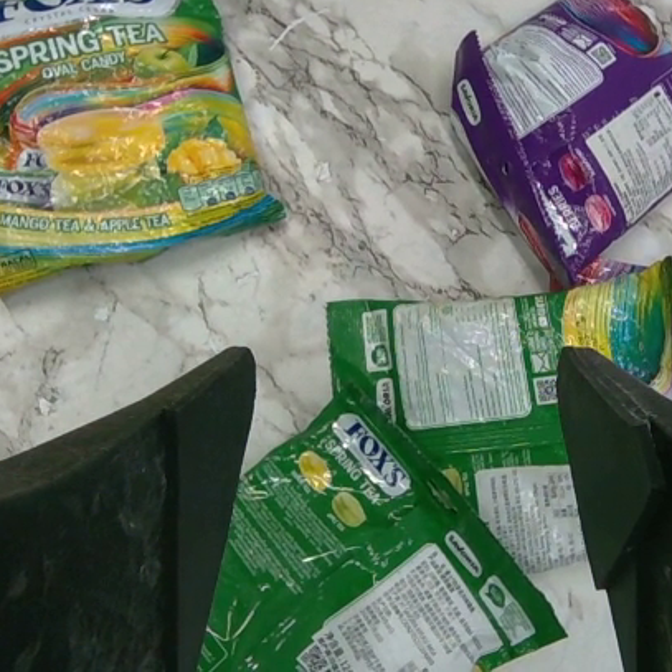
[INFO] side offset from the fingertips to the yellow-green Spring Tea snack packet located at (104,144): 136 mm to the left
[INFO] lens-to-yellow-green Spring Tea snack packet located at (104,144) distance: 283 mm
